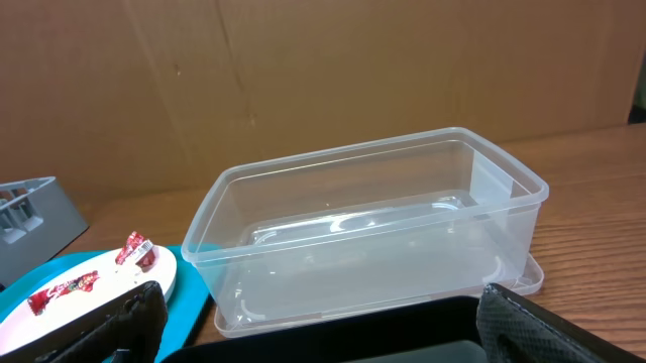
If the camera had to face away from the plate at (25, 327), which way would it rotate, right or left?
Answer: Right.
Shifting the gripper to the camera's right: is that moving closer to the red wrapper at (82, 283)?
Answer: No.
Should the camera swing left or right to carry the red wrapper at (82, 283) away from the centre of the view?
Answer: Right.
